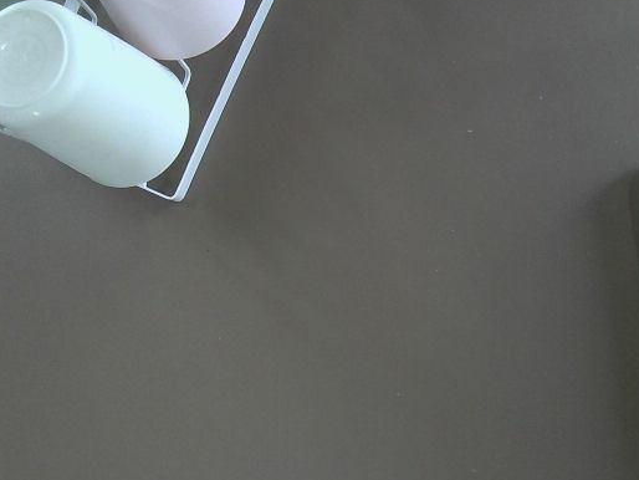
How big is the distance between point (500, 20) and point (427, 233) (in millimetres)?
151

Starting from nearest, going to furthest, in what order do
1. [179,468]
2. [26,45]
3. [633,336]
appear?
[26,45]
[633,336]
[179,468]

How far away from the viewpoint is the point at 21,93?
247 mm

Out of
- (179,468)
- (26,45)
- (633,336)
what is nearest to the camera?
(26,45)

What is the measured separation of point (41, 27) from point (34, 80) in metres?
0.022

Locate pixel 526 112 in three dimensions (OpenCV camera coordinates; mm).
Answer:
(138, -85, 379)

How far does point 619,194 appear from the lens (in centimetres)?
36.9

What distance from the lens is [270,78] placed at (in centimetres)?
40.2

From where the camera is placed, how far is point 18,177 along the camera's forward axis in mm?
421

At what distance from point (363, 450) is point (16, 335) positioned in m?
0.254

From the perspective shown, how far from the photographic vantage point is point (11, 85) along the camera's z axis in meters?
0.248

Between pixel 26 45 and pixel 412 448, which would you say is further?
pixel 412 448

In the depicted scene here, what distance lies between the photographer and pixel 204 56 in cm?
40.8

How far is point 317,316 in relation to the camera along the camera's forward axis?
390mm

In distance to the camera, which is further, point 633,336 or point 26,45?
point 633,336

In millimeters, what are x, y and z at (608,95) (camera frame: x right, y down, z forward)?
(191, -96, 373)

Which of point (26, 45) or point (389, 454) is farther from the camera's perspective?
point (389, 454)

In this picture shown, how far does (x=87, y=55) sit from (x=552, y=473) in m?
0.357

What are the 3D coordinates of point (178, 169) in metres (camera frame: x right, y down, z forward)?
(-0.097, -0.049, 0.406)

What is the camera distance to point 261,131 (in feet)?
1.315

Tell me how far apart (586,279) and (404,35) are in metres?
0.203

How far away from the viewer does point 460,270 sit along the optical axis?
1.245 feet

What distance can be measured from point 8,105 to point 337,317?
0.227 m
